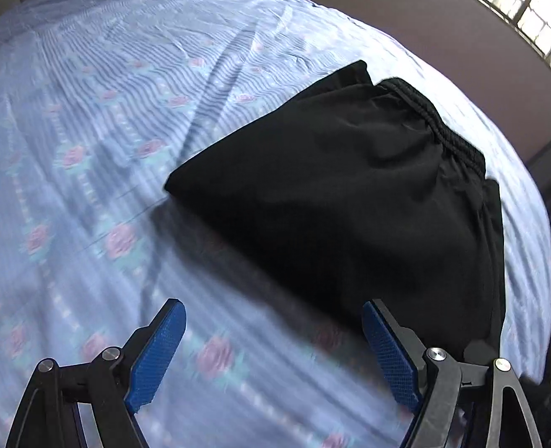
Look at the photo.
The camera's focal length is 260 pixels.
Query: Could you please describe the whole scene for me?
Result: A folded black garment with a gathered, elastic-looking edge lies on what looks like a bed with a pale blue, flower-patterned sheet. Gripper fingers with blue pads reach in from the bottom of the picture. A brownish wall and part of a bright window are visible at the upper right.
Query: What's the range from the camera to the bed at <109, 137>? (Unit: inches) Round it. Digits only.
Result: 7
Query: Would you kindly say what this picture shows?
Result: The picture shows a folded black piece of clothing on a light blue floral sheet, with a gripper's blue-padded fingers in the foreground.
Query: Find the depth of pixel <266, 60>. (Unit: inches) Round it. Digits only.
Result: 11
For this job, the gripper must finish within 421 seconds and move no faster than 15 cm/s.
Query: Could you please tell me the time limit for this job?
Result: The time limit is 421 seconds.
Query: Please report the distance between the lens and pixel <113, 228>. (Unit: inches) Round it. Digits only.
Result: 6
Query: How far away from the viewer does pixel <321, 365> sit? (Unit: inches) Round it. Digits only.
Result: 5
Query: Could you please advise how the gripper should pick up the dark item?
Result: Pinch a folded edge gently.
